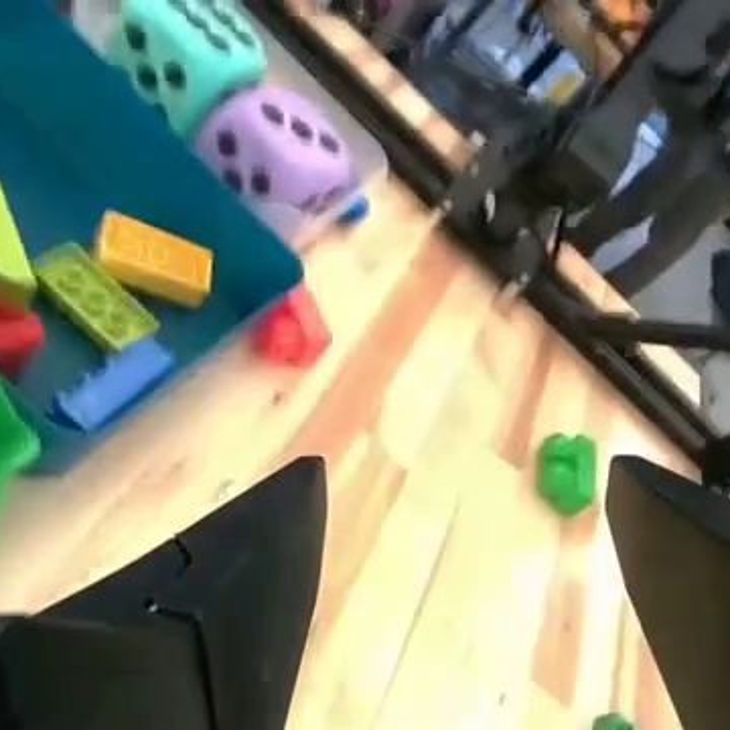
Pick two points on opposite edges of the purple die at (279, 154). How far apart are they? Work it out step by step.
Actual span: about 8.9 cm
Edge pixels: (229, 100), (327, 205)
Apparent span = sqrt((327 - 229)^2 + (205 - 100)^2) = 144 px
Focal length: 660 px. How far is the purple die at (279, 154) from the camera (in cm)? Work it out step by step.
Distance = focal length * actual span / apparent span = 660 * 8.9 / 144 = 40.8 cm
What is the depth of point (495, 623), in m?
0.44
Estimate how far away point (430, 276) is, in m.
0.60
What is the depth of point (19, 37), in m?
0.39
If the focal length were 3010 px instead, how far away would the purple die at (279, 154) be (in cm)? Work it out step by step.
Distance = focal length * actual span / apparent span = 3010 * 8.9 / 144 = 186.0 cm
